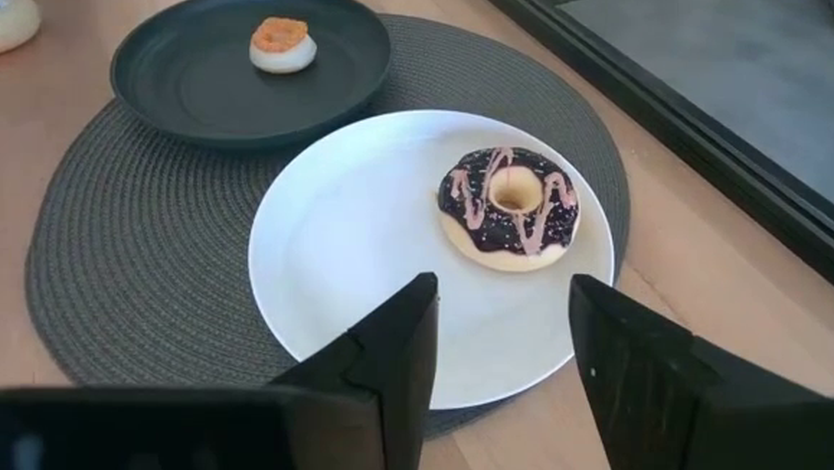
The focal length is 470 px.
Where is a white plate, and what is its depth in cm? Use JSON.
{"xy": [343, 286], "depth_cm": 24.5}
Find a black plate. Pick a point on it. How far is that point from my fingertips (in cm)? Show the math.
Where the fingertips would meet: pixel (503, 309), depth ≈ 10.9 cm
Black plate: pixel (199, 91), depth ≈ 33.3 cm
Ahead = object depth - fingertip depth = 33.3 - 10.9 = 22.4 cm
Right of the fingertips ≈ -19.5 cm
Down from the fingertips ≈ -11.7 cm
Straight-line distance = sqrt(ahead^2 + right^2 + down^2) = sqrt(22.4^2 + (-19.5)^2 + (-11.7)^2) = 31.9 cm
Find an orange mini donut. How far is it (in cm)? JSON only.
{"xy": [280, 43], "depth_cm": 34.1}
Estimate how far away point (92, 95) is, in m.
0.338
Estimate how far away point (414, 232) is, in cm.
26.9
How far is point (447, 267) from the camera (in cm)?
25.7
